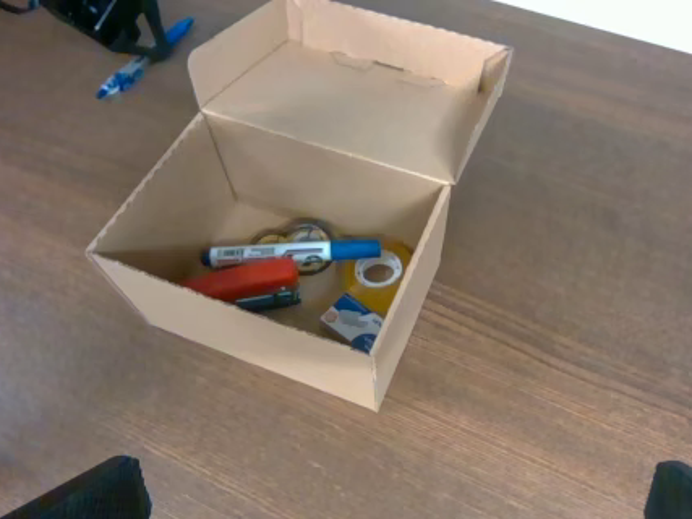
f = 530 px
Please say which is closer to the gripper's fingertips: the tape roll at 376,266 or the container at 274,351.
The container
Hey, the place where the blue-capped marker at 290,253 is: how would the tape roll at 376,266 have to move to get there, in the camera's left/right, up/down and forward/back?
Left: 6.5 cm; up: 0.9 cm; back: 1.3 cm
